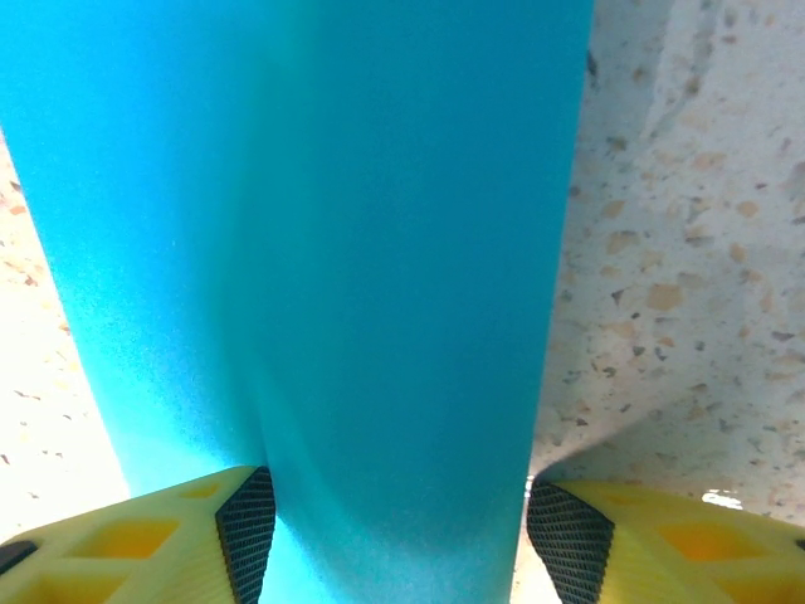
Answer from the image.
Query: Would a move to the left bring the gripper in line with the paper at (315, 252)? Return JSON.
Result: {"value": true}
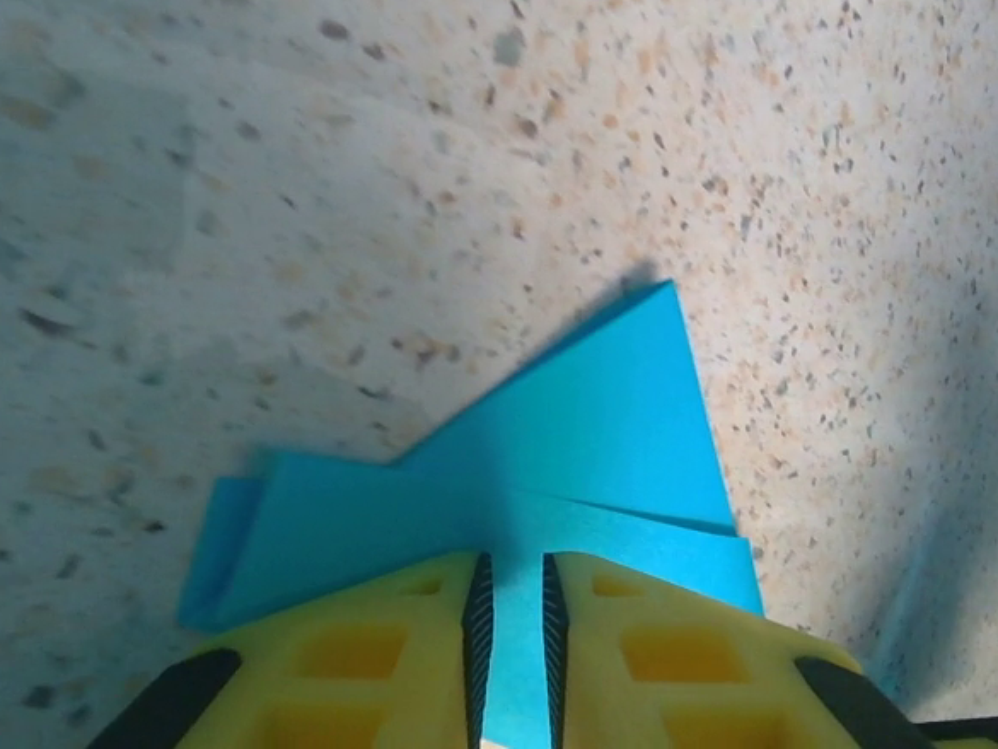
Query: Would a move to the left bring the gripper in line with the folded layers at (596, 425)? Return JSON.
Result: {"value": false}
